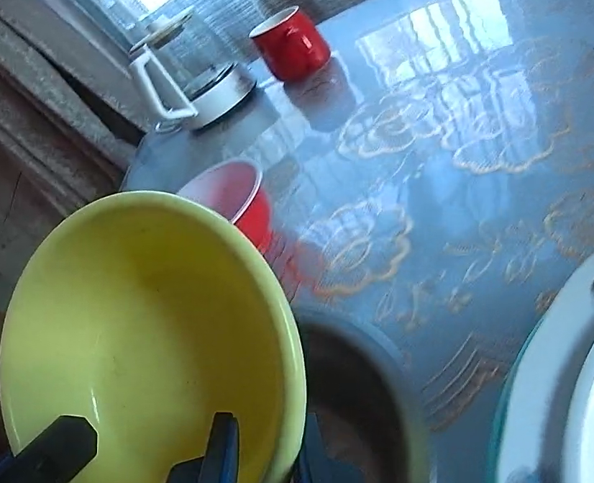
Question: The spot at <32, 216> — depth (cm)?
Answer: around 136.0 cm

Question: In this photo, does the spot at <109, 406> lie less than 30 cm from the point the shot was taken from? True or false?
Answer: true

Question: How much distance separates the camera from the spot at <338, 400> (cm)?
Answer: around 20.3 cm

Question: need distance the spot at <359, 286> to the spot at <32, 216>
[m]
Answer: around 1.458 m

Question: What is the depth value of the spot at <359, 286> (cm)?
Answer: around 27.4 cm

